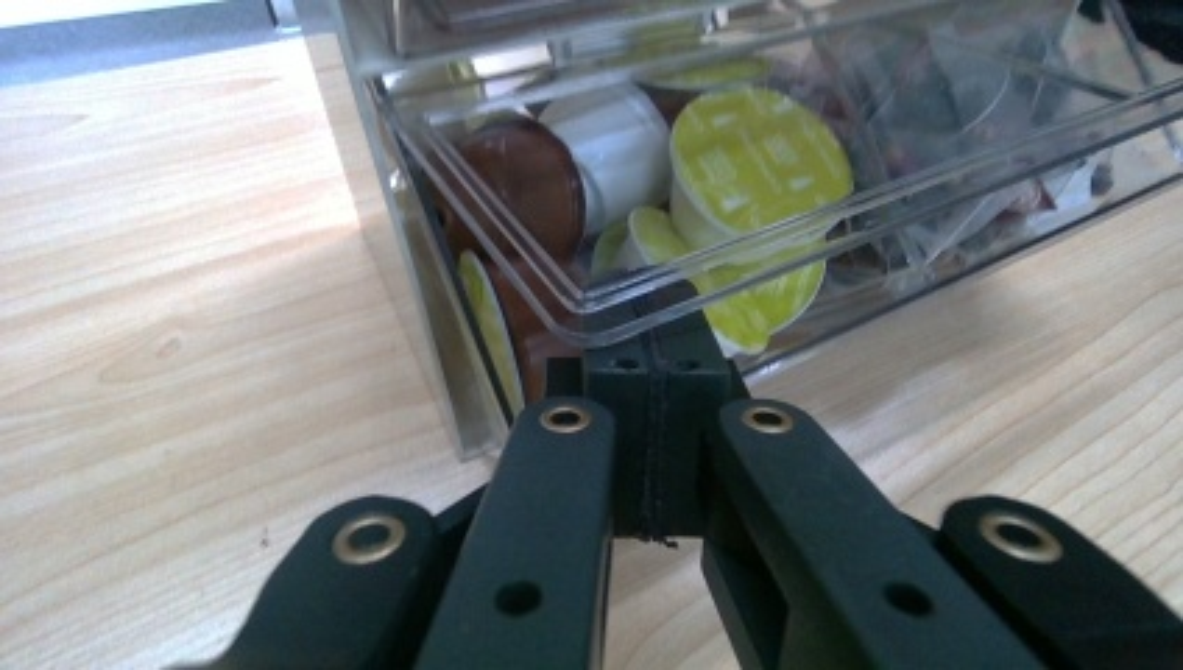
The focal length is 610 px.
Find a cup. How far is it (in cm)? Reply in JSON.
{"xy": [609, 127], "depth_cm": 17.5}
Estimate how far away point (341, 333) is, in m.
0.24
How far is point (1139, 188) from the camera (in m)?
0.21
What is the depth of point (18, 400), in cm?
20.9
